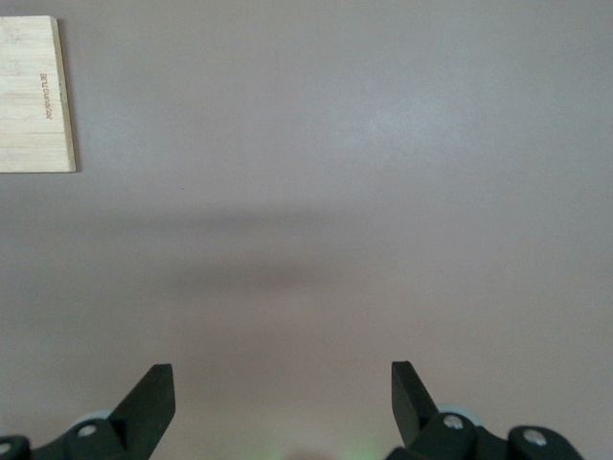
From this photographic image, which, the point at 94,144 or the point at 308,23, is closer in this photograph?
the point at 308,23

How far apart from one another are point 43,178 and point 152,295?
274 millimetres

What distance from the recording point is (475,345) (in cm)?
63.1

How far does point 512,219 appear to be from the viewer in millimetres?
588

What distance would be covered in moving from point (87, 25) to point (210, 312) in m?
0.509

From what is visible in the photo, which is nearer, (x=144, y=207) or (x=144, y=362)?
(x=144, y=207)

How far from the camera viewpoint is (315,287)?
2.081 ft

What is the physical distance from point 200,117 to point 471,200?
0.454 meters

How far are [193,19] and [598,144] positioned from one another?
64.8 cm

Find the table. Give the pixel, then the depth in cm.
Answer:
(283,379), 67.0 cm

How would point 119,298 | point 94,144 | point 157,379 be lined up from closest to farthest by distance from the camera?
point 157,379 < point 94,144 < point 119,298

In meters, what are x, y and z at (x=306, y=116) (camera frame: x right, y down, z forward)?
(-0.003, -0.181, 0.584)

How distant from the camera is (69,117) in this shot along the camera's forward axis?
1.993 feet

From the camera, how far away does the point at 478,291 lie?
0.613 m

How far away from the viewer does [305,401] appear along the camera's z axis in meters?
0.675

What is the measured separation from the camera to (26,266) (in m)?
0.669

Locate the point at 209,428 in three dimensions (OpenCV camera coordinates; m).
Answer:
(-0.190, 0.376, 0.702)

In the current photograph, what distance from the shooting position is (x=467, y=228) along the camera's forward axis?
0.596 meters
